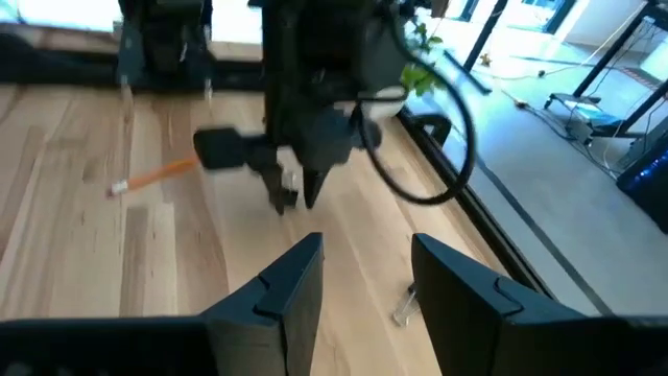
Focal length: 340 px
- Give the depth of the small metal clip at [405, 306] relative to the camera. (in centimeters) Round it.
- Approximately 35 centimetres.
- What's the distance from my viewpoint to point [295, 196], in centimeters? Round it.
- Approximately 40 centimetres.
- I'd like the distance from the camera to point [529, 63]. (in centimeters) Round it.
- Approximately 386 centimetres.
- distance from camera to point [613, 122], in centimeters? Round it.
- Approximately 285 centimetres.
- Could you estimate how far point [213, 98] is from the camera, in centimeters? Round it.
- Approximately 51 centimetres.
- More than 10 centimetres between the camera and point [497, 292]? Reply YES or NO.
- NO.
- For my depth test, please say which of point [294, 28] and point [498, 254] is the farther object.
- Point [498, 254].
